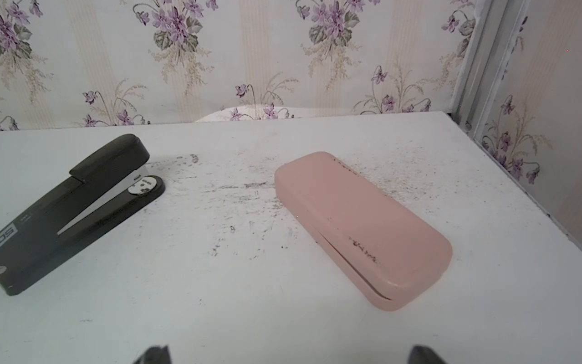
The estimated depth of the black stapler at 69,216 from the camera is 25.2 centimeters.
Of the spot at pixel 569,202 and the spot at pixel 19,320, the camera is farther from the spot at pixel 569,202.
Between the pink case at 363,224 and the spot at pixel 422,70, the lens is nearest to the pink case at 363,224.
